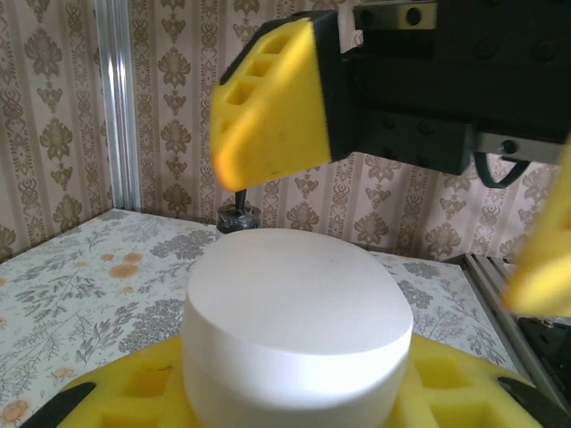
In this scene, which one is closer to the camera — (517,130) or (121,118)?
(517,130)

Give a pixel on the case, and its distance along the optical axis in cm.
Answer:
(300,320), 5.0 cm

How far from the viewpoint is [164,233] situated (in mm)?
653

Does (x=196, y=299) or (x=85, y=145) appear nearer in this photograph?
(x=196, y=299)

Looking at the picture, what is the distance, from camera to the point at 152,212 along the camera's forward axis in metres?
0.795

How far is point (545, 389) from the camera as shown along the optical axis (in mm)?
369

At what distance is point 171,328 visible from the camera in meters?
0.411

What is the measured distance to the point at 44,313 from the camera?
414mm

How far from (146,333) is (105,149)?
467 mm

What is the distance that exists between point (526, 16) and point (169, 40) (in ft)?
2.266

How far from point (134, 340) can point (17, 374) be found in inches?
4.14

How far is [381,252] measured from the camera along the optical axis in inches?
28.22

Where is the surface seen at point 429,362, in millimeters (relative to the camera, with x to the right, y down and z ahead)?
(28, 29, 69)

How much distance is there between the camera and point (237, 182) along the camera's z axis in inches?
4.52

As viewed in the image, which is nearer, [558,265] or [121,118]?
[558,265]

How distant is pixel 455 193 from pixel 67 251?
683mm

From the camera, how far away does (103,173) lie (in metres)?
0.720

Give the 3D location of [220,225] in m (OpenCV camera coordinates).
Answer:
(-0.092, 0.014, 0.472)
